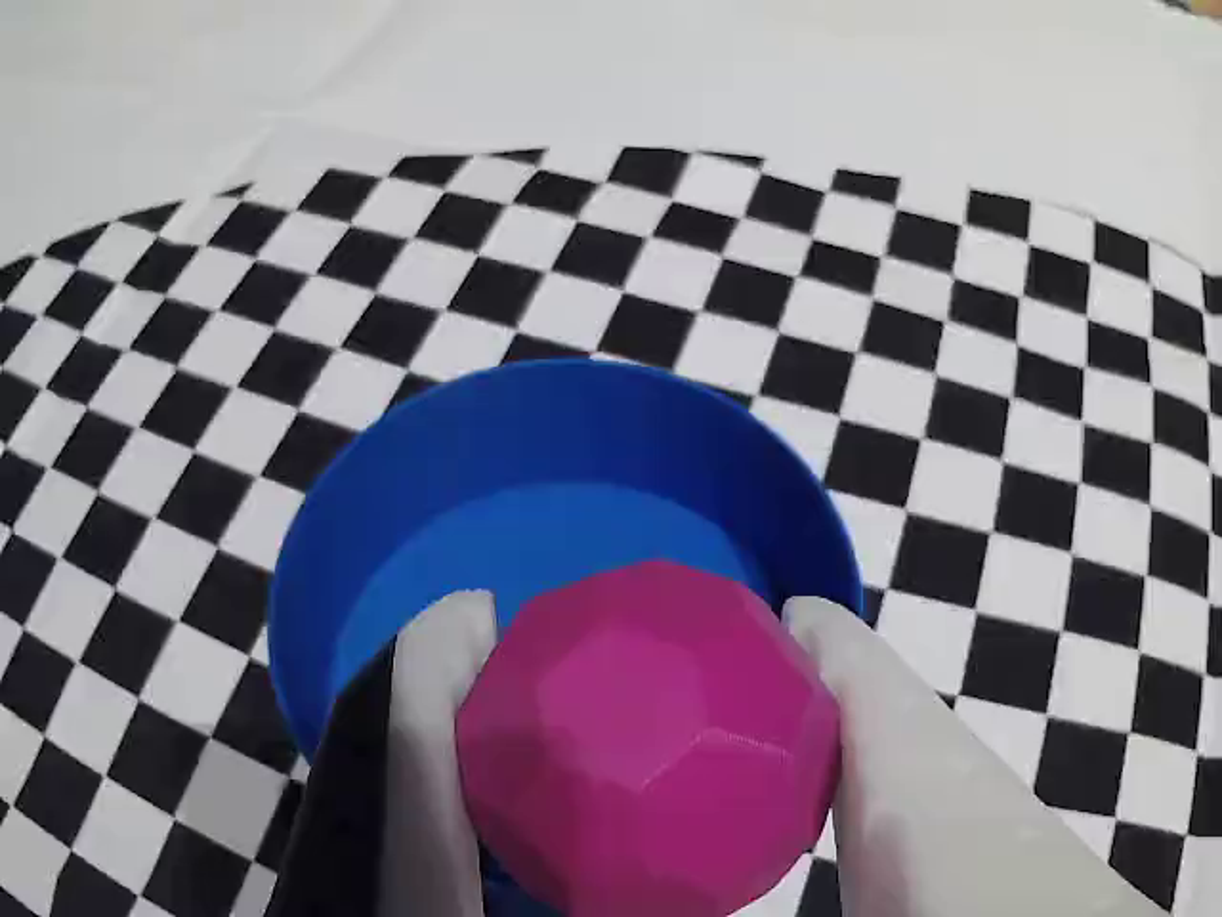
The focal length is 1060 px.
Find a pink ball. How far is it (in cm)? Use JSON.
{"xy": [646, 726], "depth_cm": 8.3}
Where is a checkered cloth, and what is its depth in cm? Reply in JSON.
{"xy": [986, 363], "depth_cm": 25.5}
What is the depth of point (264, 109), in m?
0.31
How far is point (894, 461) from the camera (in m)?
0.24
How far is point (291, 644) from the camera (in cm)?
16.9
